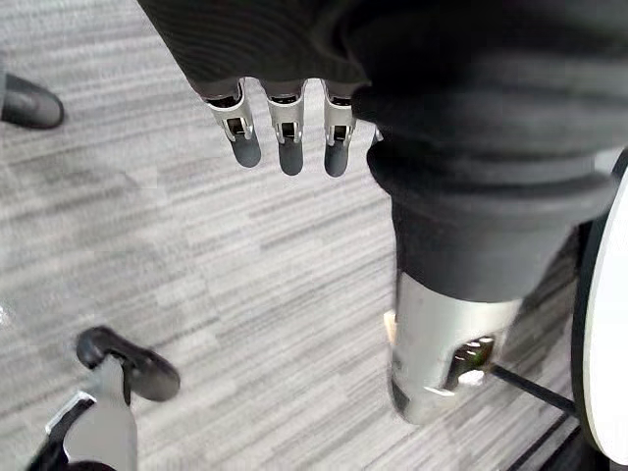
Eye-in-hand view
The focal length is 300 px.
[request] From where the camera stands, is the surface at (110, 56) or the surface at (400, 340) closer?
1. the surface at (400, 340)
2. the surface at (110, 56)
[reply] 1. the surface at (400, 340)
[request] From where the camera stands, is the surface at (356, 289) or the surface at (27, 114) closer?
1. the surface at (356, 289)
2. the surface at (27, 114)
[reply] 2. the surface at (27, 114)
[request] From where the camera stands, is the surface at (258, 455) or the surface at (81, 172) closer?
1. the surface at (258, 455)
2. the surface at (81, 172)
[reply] 2. the surface at (81, 172)
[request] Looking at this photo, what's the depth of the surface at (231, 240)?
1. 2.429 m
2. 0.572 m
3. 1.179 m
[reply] 2. 0.572 m
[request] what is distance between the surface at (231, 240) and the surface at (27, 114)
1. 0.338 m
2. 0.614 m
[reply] 1. 0.338 m
